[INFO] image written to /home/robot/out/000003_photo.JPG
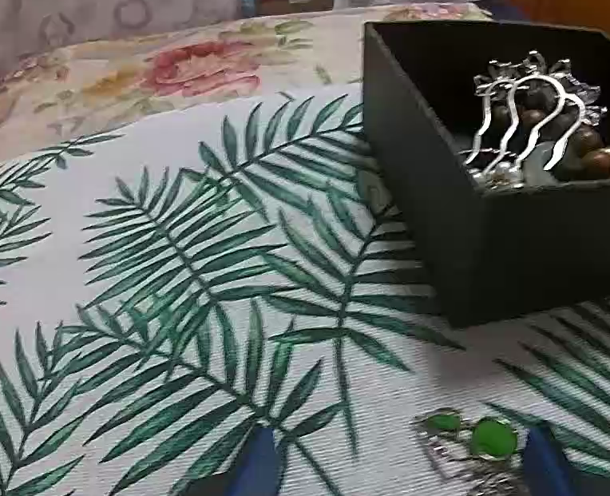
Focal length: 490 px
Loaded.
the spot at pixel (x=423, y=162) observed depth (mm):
150
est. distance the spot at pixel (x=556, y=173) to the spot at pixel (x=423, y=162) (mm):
72
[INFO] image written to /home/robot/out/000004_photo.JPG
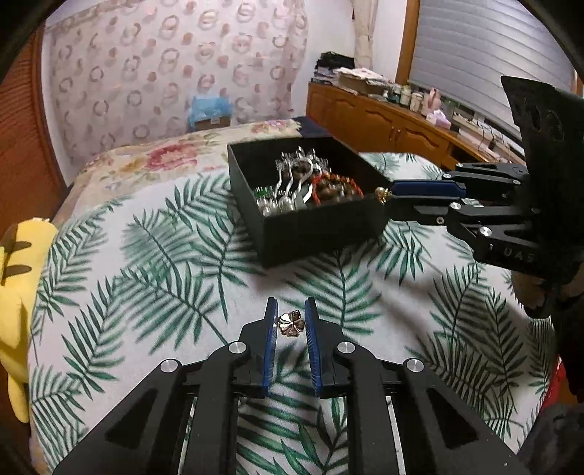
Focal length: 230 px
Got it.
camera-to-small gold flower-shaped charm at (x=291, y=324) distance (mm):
123
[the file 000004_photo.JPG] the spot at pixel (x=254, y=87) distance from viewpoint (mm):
1605
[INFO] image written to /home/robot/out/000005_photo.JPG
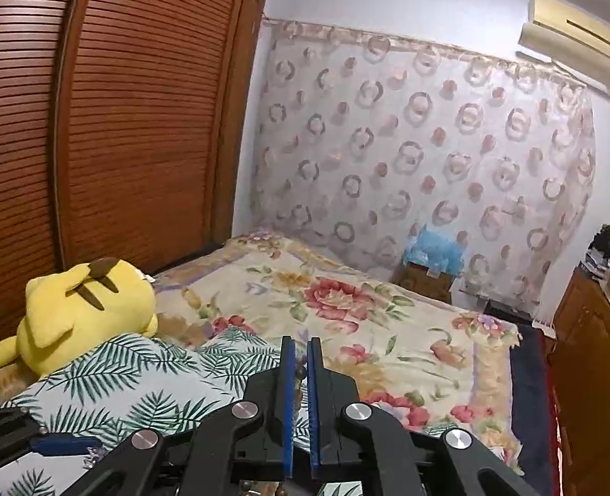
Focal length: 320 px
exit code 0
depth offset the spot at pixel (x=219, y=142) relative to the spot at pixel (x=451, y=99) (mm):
-361
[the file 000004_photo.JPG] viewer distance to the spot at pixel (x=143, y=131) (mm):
1406
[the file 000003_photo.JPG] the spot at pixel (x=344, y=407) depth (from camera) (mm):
134
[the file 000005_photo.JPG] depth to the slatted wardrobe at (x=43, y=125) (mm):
601
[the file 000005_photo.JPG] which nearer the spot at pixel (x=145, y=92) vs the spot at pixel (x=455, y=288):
spot at pixel (x=145, y=92)
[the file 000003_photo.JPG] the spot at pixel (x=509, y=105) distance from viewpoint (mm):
202
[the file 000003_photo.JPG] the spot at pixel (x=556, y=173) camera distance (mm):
181
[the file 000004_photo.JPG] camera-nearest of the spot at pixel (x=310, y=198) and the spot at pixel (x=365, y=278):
spot at pixel (x=365, y=278)
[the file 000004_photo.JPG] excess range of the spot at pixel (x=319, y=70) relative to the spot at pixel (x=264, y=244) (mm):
1484
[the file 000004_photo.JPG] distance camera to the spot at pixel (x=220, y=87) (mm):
1493
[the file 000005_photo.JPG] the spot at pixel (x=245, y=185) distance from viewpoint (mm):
2379
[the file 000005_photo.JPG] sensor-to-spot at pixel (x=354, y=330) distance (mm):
1044
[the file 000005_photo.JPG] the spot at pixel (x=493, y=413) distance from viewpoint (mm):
724
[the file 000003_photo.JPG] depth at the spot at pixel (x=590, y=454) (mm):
113
